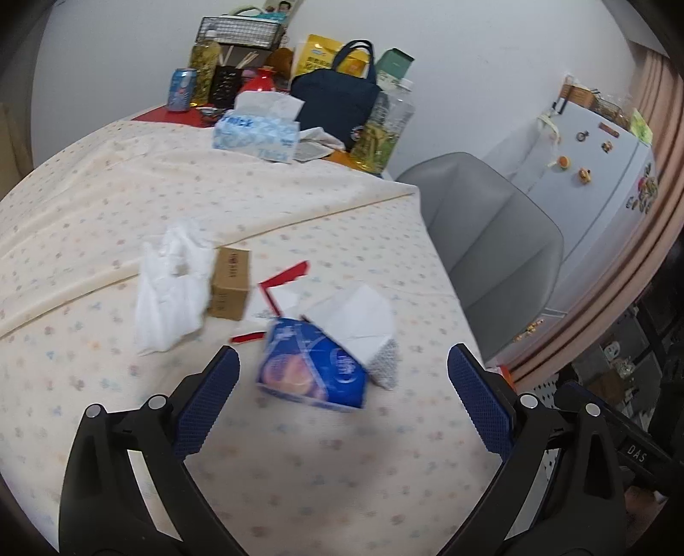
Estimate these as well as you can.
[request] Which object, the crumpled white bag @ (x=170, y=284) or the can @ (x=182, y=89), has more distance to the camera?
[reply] the can
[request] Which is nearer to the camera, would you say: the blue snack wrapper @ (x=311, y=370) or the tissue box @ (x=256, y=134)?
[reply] the blue snack wrapper
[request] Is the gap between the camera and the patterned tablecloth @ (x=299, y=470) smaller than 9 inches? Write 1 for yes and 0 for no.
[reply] 1
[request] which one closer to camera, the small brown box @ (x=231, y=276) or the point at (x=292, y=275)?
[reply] the small brown box @ (x=231, y=276)
